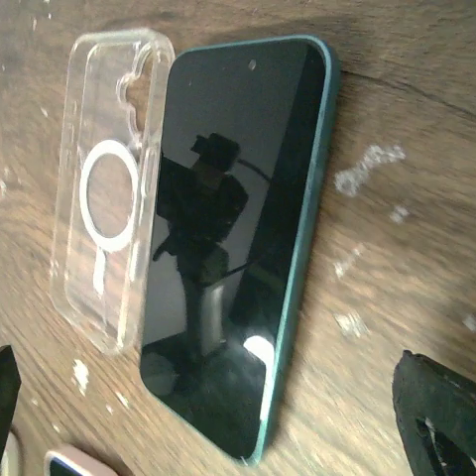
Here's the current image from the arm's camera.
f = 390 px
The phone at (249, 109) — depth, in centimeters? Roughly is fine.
13

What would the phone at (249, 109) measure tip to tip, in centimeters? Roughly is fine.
14

